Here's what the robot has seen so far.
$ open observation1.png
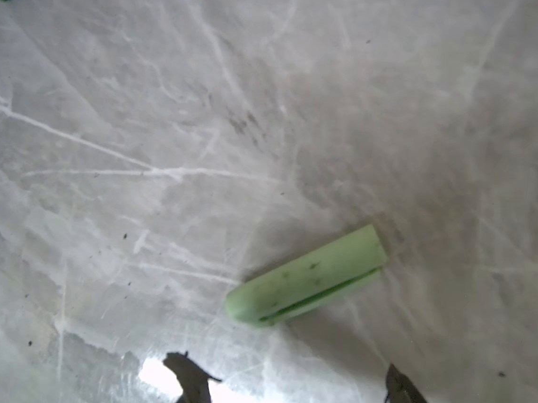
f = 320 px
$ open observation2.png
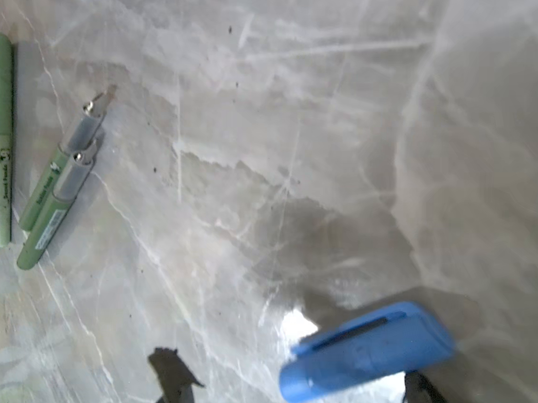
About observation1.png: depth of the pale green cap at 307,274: 11.6 cm
